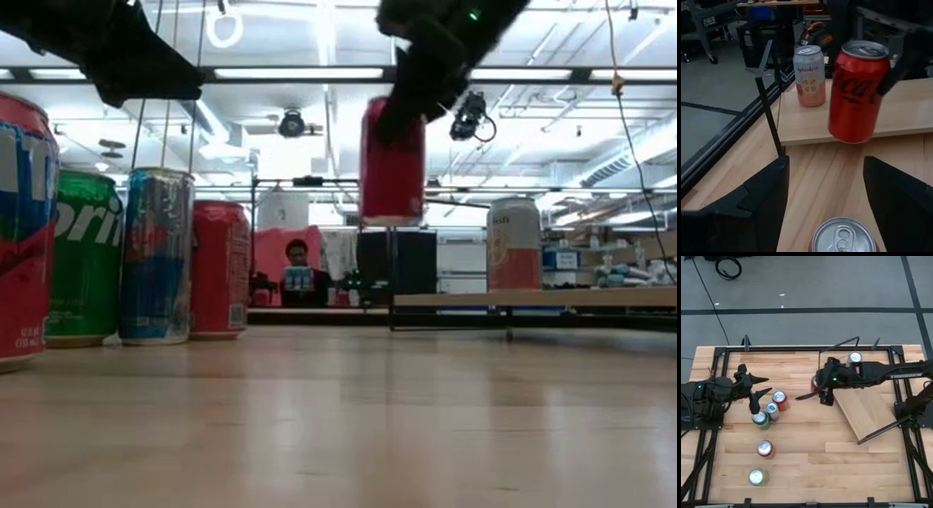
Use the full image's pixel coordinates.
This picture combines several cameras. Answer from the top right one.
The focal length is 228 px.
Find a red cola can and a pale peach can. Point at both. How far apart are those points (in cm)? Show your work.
Red cola can: at (857, 91), depth ≈ 26.3 cm
Pale peach can: at (809, 76), depth ≈ 47.0 cm
Difference in the image plane ≈ 8.5 cm
Depth difference = 47.0 − 26.3 = 20.7 cm
Total distance = √(difference in the image plane² + depth difference²) = √(8.5² + 20.7²) = 22.4 cm
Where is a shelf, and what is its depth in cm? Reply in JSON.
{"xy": [898, 108], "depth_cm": 48.3}
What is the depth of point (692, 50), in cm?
370.1
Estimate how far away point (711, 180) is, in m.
0.432
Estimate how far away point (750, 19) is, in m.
3.114
